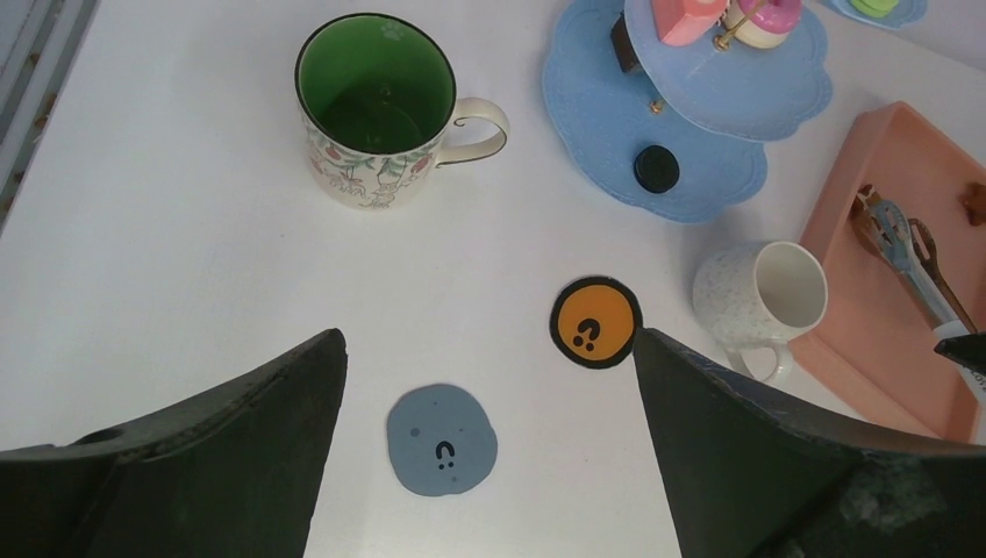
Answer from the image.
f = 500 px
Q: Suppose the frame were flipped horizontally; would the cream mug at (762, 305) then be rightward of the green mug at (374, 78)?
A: no
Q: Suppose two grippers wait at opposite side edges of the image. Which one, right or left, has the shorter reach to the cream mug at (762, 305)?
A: right
